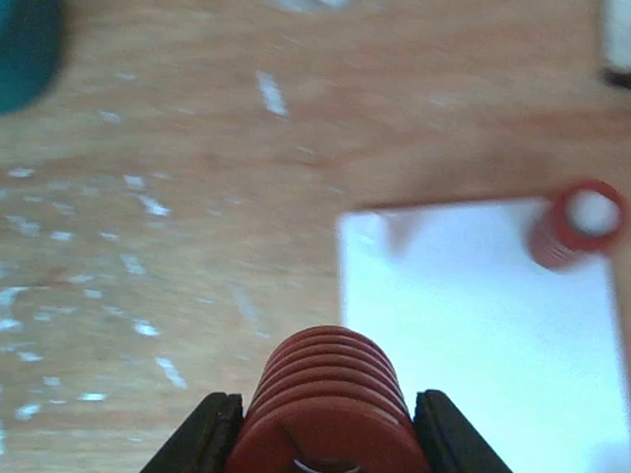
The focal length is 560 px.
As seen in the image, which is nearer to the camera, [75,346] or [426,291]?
[426,291]

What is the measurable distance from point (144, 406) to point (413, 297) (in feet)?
0.487

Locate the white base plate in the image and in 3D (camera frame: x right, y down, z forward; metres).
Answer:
[488,344], at (0.078, 0.049, 0.250)

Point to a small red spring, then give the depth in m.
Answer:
(580, 222), 0.202 m

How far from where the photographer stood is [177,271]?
0.980ft

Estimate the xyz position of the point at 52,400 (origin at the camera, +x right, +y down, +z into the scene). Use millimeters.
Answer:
(-139, 87, 297)

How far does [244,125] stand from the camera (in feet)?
1.012

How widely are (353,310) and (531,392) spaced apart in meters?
0.086

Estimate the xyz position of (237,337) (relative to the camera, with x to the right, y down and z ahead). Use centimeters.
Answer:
(-4.0, 5.2, 28.6)

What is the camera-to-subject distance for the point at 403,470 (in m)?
0.076

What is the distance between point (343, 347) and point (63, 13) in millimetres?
328

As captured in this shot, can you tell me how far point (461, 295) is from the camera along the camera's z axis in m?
0.256

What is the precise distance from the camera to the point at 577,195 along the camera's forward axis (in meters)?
0.202

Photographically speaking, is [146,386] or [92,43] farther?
[92,43]

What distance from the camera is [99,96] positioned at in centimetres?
32.8

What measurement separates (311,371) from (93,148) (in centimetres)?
27.3

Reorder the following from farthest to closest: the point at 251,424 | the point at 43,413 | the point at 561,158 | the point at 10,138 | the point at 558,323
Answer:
the point at 10,138 > the point at 43,413 > the point at 561,158 > the point at 558,323 > the point at 251,424

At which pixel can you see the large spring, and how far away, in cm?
(326, 450), 7.7 cm

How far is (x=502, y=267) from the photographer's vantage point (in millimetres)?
255

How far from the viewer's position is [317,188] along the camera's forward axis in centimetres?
29.4
